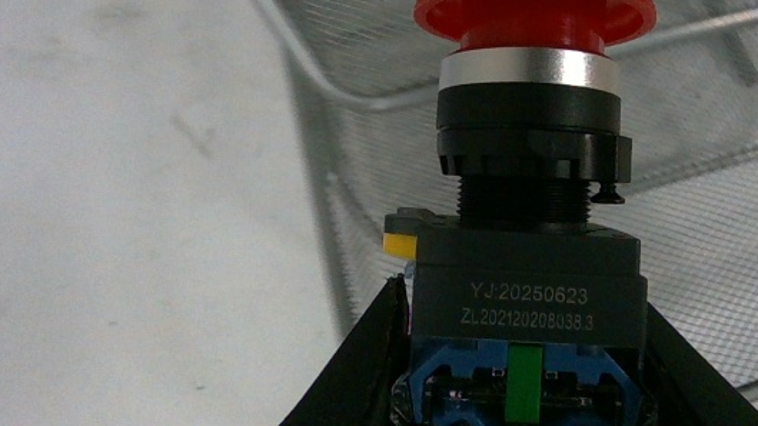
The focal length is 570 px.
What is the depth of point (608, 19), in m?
0.085
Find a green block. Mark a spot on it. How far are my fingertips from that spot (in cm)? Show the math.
Where the fingertips would meet: at (500, 281), depth ~ 10.2 cm
Green block: at (525, 356), depth ~ 7.5 cm
Ahead = object depth - fingertip depth = 7.5 - 10.2 = -2.7 cm
Right of the fingertips ~ 0.1 cm
Down from the fingertips ~ 0.4 cm
Distance = sqrt(ahead**2 + right**2 + down**2) = sqrt((-2.7)**2 + 0.1**2 + 0.4**2) = 2.7 cm
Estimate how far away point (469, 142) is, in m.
0.082
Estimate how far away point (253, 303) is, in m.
0.300
